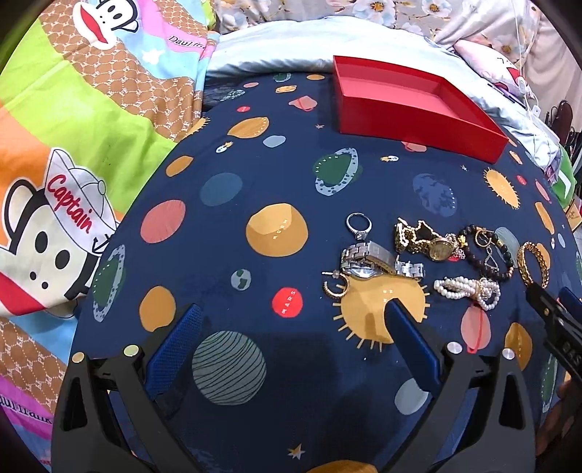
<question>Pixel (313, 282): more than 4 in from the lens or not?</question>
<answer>yep</answer>
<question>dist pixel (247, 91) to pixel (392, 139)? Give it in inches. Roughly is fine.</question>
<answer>approximately 11 in</answer>
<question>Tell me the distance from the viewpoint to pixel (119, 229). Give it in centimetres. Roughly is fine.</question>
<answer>approximately 18 cm</answer>
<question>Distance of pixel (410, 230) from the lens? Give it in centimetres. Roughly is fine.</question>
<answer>approximately 15 cm</answer>
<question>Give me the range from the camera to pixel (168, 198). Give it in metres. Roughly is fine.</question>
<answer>approximately 0.19 m</answer>
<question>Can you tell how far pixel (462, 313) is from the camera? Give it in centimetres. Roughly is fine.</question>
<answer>approximately 12 cm</answer>
